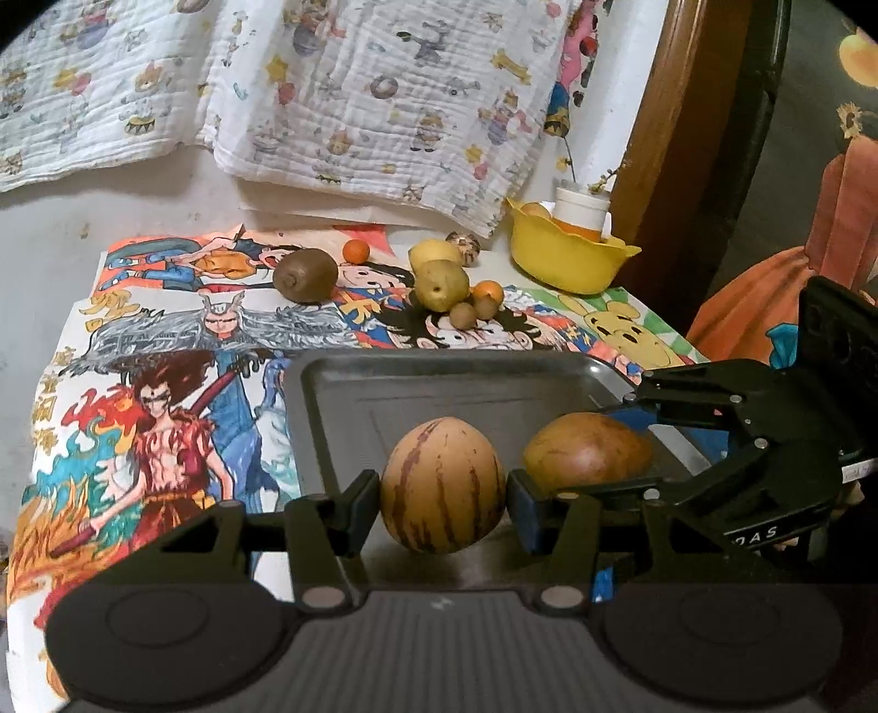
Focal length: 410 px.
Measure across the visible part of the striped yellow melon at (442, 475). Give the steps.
True span ≈ 5.3 cm
Endpoints: (442, 417), (442, 555)
Span in the image = 555 − 417 = 138 px
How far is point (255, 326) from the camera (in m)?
0.305
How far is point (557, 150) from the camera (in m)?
0.602
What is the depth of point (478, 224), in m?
0.594
